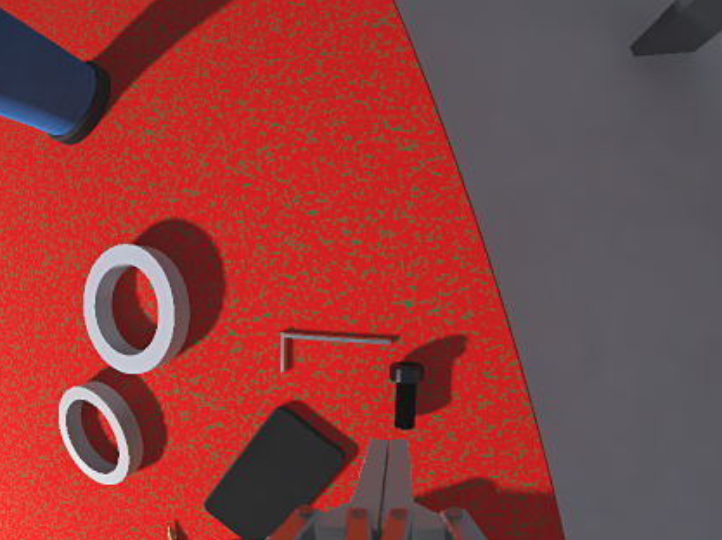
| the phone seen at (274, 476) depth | 29.3 cm |
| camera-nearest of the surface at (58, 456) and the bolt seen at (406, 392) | the bolt seen at (406, 392) |
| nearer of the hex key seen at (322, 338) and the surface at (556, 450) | the hex key seen at (322, 338) |
